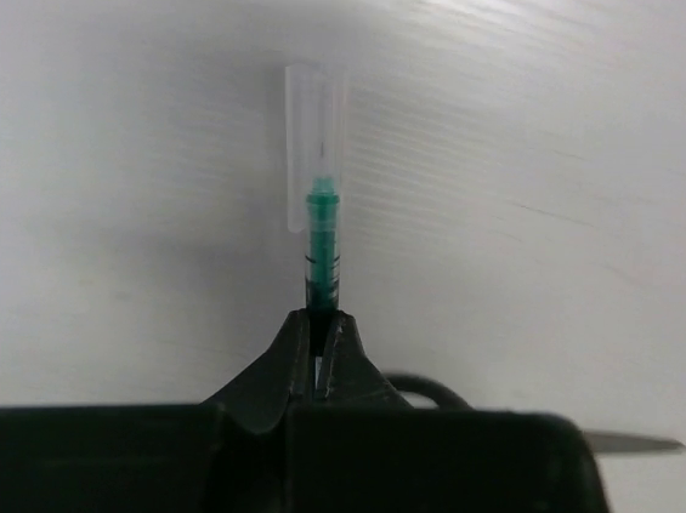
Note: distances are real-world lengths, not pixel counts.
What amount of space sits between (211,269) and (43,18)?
8.2 centimetres

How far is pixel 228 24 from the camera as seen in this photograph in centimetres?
12.5

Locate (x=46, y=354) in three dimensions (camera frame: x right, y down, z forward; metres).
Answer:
(-0.108, 0.036, 0.171)

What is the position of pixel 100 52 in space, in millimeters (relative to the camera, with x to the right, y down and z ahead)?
(-64, -54, 126)

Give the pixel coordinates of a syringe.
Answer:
(323, 260)

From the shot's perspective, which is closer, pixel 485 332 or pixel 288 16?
pixel 288 16

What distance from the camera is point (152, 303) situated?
0.16 meters

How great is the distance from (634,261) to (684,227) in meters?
0.02

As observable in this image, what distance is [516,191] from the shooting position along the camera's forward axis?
15.1cm

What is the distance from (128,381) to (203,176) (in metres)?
0.09

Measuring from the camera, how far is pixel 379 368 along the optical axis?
182 millimetres

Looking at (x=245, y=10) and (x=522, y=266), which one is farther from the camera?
(x=522, y=266)

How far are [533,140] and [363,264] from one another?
2.57 inches

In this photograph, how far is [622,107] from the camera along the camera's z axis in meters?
0.14

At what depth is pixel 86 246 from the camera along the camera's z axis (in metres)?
0.15

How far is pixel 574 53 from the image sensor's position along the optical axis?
0.13m

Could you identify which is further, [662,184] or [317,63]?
[662,184]

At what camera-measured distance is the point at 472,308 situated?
0.17 meters
